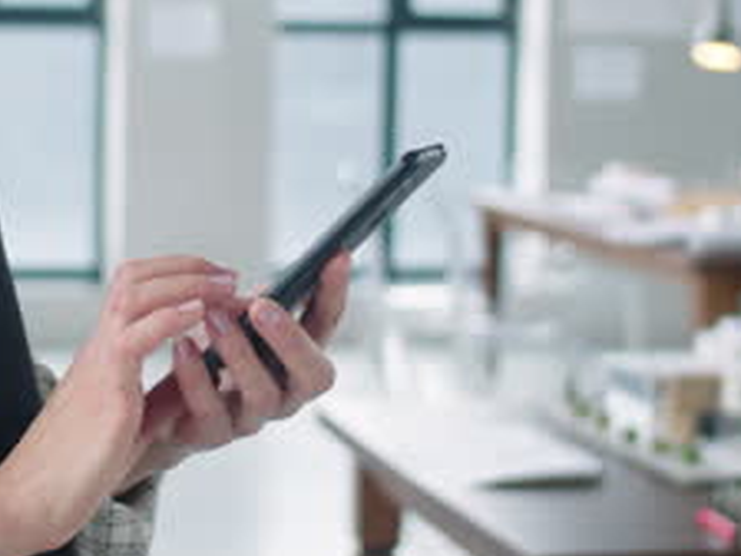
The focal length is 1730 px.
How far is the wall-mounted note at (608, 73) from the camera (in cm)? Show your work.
Opposite edges: (570, 73), (646, 73)
Actual span ≈ 34.5 cm
Span in the image = 646 - 570 = 76 px
Distance = focal length * actual span / span in the image = 1730 * 34.5 / 76 = 785.3 cm
